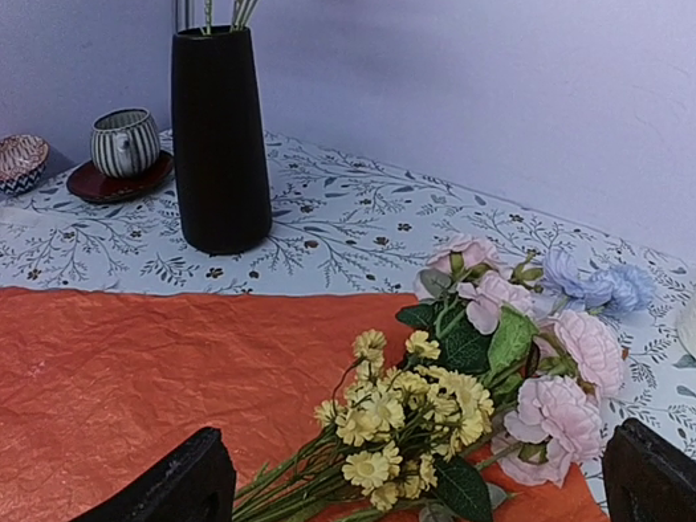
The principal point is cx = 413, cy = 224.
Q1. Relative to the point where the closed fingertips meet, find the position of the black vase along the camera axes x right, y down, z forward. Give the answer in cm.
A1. (-17.2, -13.2, 27.2)

